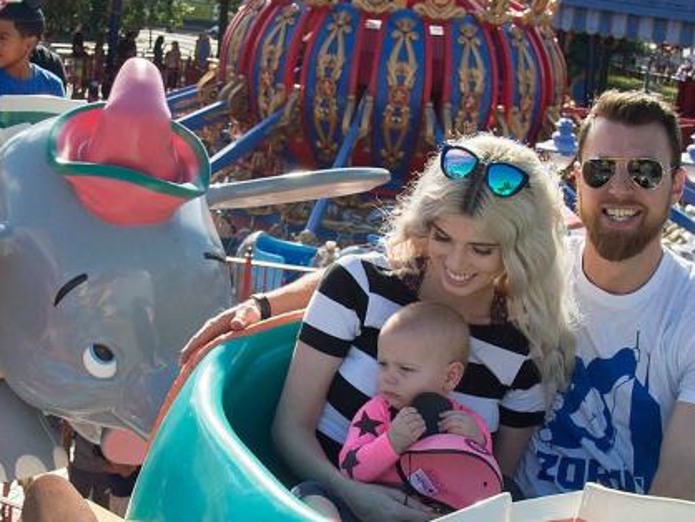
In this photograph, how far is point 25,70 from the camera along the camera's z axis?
17.3 ft

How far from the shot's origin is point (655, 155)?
8.43 feet

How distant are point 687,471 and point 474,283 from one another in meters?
0.49

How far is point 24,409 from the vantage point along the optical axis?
4.73 metres

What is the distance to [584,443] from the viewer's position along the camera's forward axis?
8.51ft

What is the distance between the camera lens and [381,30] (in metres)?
11.9

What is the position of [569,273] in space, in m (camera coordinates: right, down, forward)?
(0.41, 0.02, 2.70)

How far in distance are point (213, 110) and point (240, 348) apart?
32.8 feet

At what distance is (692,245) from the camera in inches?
456

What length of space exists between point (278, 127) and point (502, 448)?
9.76m

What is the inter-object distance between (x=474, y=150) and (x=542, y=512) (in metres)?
0.94

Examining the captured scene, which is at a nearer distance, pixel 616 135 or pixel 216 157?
pixel 616 135

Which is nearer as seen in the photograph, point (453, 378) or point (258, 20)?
point (453, 378)

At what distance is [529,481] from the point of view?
260 cm

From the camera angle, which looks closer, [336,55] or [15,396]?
[15,396]

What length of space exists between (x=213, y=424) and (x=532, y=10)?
1038 cm

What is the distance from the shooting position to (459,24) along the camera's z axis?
1200 cm

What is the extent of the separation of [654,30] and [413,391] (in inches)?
689

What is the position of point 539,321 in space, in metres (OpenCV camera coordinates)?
(0.34, 0.11, 2.58)

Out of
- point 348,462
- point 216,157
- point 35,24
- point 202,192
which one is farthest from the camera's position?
point 216,157

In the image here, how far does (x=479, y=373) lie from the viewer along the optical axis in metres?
2.56

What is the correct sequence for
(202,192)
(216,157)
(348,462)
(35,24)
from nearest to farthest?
(348,462)
(202,192)
(35,24)
(216,157)

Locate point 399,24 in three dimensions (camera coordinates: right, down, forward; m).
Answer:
(0.43, -1.96, 11.87)
